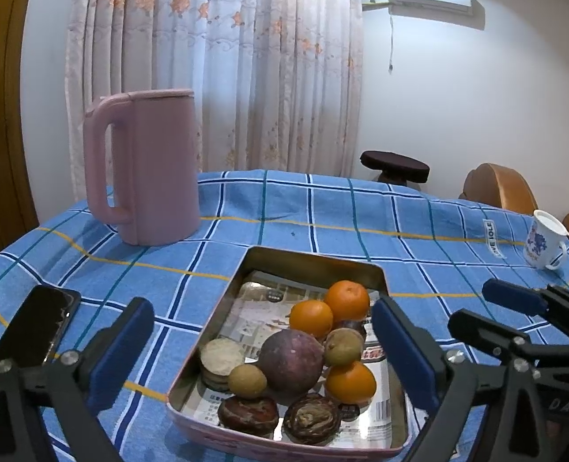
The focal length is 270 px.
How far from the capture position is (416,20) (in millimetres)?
1752

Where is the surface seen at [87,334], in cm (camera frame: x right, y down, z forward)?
(-18.4, 10.1, 19.2)

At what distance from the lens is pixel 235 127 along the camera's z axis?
1219 millimetres

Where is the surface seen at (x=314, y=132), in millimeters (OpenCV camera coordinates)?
(226, -723, 1886)

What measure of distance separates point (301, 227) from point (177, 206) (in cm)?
19.3

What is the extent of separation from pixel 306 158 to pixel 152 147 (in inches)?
64.72

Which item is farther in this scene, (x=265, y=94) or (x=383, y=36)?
(x=383, y=36)

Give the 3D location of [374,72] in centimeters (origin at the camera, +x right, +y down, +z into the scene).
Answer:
(90.6, -151.7, 219.1)

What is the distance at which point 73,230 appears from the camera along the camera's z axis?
0.31 m

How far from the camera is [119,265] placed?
0.29m

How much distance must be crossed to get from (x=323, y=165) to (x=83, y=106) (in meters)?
1.84

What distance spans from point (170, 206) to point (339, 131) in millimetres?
2096

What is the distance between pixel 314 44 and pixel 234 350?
1.92 meters

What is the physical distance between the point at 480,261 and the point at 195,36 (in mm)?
1217

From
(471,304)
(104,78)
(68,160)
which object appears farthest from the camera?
(68,160)

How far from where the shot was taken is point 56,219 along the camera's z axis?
312 mm

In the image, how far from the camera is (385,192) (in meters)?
0.47

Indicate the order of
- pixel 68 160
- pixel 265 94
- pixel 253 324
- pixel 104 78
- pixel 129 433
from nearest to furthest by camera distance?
pixel 129 433, pixel 253 324, pixel 104 78, pixel 68 160, pixel 265 94

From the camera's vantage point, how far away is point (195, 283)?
284 mm

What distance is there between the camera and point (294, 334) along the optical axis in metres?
0.18

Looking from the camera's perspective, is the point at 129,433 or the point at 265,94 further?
the point at 265,94

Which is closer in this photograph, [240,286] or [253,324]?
[253,324]

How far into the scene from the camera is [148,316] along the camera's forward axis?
0.316ft
